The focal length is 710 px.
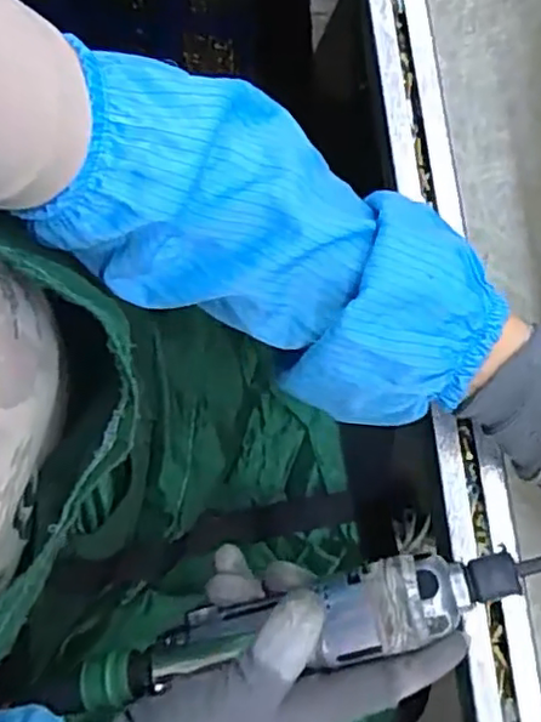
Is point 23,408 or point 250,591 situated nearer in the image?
point 23,408

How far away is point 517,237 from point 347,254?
0.174 m

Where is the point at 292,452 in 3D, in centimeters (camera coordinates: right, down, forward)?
(2.3, 7.3, 61.0)

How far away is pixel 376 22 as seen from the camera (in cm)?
45.6

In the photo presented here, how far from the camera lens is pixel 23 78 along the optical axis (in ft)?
0.833

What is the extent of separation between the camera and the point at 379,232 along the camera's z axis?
32.1 centimetres

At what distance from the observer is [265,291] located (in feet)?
1.087

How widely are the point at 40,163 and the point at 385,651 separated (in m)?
0.260

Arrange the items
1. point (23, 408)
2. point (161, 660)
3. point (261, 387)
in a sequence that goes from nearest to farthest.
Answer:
point (23, 408) < point (161, 660) < point (261, 387)

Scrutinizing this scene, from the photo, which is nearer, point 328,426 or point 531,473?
point 531,473

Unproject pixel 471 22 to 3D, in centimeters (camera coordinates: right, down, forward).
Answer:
(13.9, -23.4, 45.7)

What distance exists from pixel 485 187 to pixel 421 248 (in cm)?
15.0

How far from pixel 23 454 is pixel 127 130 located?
0.431 feet

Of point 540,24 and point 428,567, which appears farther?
point 540,24

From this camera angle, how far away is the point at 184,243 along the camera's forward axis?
33.2 centimetres

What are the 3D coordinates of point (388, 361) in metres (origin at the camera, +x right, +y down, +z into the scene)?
(0.056, -0.001, 0.326)

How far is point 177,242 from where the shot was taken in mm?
331

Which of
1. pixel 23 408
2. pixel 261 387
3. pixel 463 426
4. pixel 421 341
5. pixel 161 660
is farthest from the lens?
pixel 261 387

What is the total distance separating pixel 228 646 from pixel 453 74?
0.368 m

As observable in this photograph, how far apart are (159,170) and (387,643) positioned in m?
0.236

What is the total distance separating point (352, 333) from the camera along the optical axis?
0.321 m

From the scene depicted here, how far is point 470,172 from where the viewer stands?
44.5 centimetres

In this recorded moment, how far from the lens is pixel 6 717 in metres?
0.375
